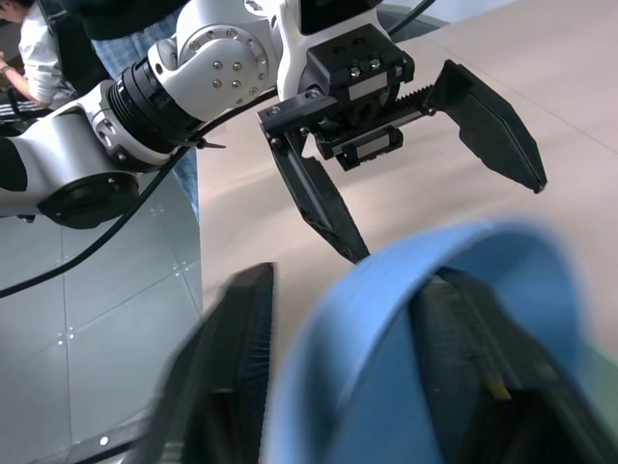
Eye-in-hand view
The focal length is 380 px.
> Depth reading at point x=450, y=319? In centimeters, please. No need to be exact. Just the number.
7
> Depth reading at point x=98, y=170? In centimeters, please. No need to be exact. Just the number.
26
> Please report the distance between the lens and point x=469, y=143. In centimeters, please. No need to be exact. Just the number.
18
> Of point x=321, y=83 and point x=104, y=178, which sits deeper in the scene?
point x=104, y=178
